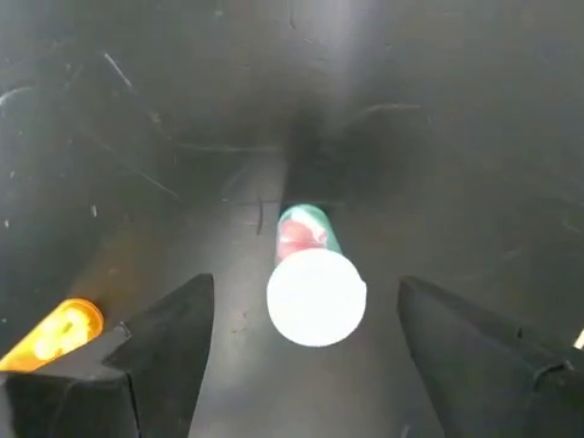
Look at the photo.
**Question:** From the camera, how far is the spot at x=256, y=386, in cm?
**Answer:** Around 19.8 cm

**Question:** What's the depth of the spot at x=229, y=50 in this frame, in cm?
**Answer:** Around 14.6 cm

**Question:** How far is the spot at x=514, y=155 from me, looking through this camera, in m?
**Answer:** Around 0.164 m

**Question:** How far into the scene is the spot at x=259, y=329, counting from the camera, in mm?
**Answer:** Around 186 mm

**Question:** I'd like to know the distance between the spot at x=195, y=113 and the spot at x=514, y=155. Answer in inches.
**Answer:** Around 5.1 in

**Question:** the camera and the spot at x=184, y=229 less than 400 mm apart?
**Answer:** Yes

